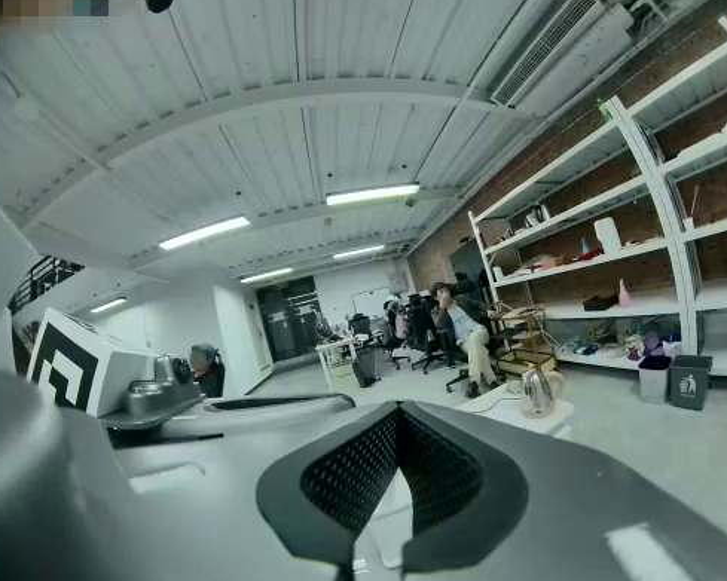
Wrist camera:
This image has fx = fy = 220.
> Would you say point (302, 317) or point (564, 121) is farther from the camera?
point (302, 317)
> Would you say point (433, 106) or point (573, 165) is farther from the camera?
point (433, 106)
> Would you say point (363, 390) or point (525, 156) is farther from the camera?
point (363, 390)
